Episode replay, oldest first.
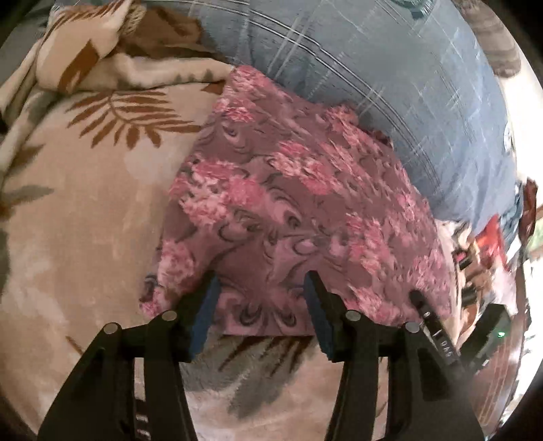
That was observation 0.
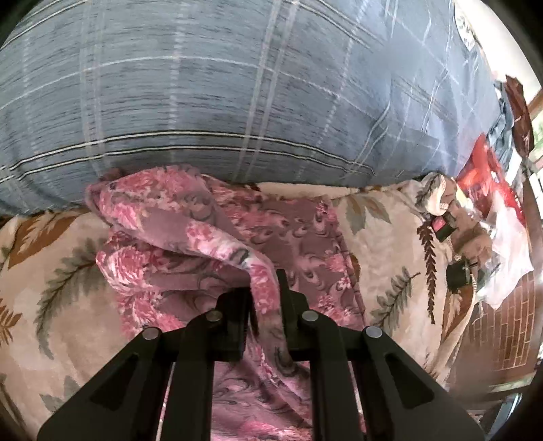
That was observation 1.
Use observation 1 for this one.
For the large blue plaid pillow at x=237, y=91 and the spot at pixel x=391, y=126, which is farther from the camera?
The spot at pixel x=391, y=126.
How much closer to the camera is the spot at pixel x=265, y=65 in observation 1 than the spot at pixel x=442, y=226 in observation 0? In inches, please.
11.8 inches.
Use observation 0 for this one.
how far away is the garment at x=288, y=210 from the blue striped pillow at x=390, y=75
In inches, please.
11.0 inches.
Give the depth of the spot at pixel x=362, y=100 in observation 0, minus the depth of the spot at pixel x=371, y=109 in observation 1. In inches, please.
1.9 inches.
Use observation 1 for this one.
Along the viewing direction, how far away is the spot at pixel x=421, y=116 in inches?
8.8 inches.
